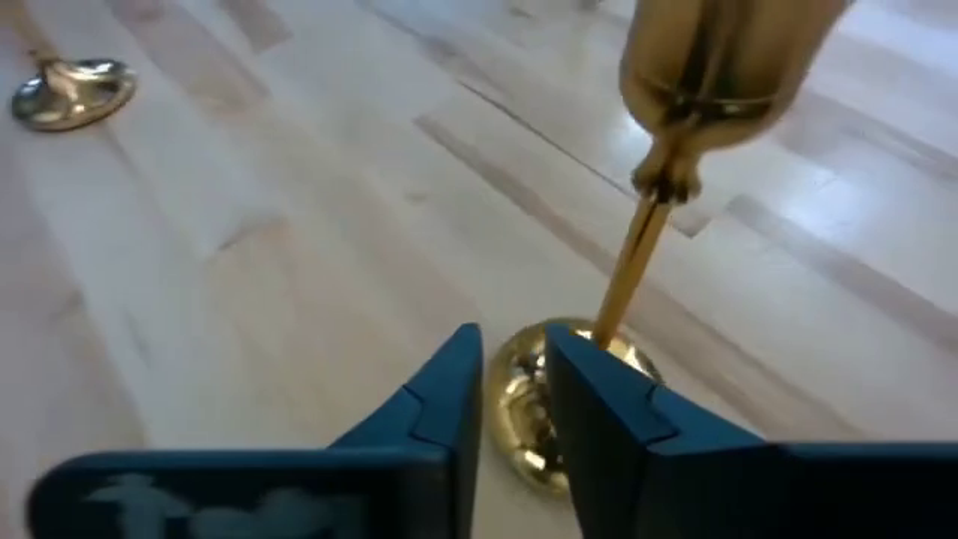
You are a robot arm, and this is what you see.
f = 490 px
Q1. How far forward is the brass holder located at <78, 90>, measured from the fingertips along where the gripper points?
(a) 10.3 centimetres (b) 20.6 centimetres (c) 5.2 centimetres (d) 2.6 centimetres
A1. (b)

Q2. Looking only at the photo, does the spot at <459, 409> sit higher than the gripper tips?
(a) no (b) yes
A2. (a)

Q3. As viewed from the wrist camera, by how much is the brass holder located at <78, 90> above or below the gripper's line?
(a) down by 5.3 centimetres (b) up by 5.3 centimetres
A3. (b)

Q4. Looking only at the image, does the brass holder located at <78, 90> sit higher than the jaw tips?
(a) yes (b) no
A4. (a)

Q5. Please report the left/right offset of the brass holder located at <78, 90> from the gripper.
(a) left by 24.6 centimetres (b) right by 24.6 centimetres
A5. (a)

